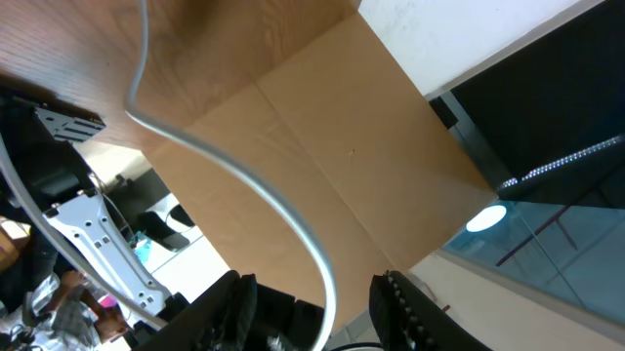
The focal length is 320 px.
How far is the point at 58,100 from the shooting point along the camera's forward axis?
496 millimetres

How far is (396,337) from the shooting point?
8.4 cm

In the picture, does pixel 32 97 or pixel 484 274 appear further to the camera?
pixel 484 274

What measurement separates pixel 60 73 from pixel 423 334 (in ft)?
1.883

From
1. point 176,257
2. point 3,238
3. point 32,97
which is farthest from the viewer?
point 176,257

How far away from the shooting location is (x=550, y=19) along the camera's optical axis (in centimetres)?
55.0

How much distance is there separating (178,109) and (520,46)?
802 millimetres

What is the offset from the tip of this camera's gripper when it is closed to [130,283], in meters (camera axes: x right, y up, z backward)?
(-0.256, -0.116, -0.343)

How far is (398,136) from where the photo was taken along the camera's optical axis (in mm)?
1014

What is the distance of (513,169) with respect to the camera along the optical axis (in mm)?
1053

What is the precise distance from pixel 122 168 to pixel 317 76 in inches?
122.99

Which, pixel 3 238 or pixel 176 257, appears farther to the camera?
pixel 176 257

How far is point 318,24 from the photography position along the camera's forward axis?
0.915 metres

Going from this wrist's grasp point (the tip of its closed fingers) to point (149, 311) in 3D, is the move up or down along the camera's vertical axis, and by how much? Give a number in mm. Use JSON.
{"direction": "down", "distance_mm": 158}

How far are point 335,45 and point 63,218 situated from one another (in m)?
0.861

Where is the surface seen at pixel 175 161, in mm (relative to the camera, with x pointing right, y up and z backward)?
(-429, 45, -974)

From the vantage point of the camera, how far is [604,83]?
631mm

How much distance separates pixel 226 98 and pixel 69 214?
2.089 ft

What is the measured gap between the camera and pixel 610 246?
2147 mm

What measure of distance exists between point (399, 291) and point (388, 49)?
3.488 ft

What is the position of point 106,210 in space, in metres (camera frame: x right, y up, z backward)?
(-0.288, -0.048, -0.436)

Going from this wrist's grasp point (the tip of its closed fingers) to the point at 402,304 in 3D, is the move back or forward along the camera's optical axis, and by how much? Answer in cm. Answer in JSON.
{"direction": "back", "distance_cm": 1.9}

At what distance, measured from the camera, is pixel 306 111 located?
3.274 ft

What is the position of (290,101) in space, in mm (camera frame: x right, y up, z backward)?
(-76, 232, -995)

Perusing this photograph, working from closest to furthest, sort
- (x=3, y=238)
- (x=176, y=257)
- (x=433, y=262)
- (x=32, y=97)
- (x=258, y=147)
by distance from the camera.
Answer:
1. (x=32, y=97)
2. (x=258, y=147)
3. (x=3, y=238)
4. (x=433, y=262)
5. (x=176, y=257)

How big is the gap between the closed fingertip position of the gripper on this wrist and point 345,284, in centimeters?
95.4

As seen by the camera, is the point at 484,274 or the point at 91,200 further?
the point at 484,274
